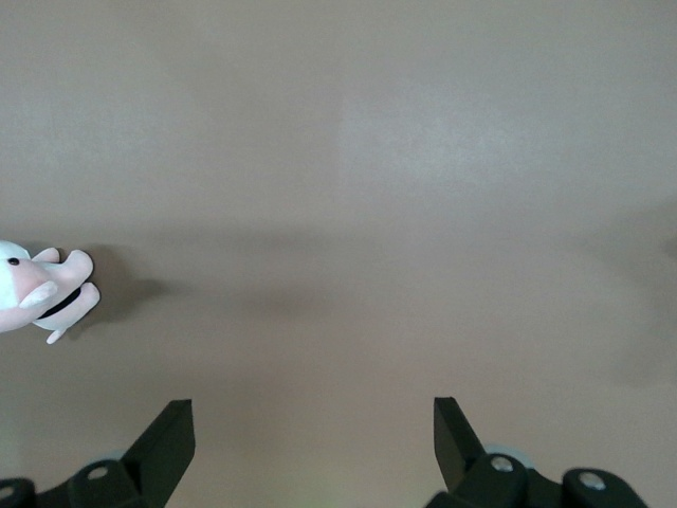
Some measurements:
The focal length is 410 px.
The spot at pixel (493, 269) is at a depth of 23.3 inches.
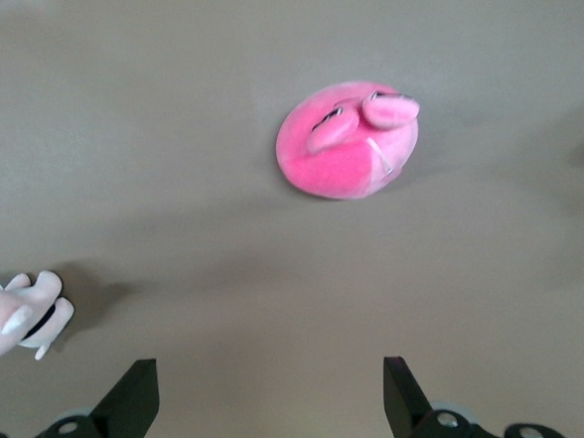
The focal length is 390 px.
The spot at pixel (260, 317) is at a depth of 25.5 inches.
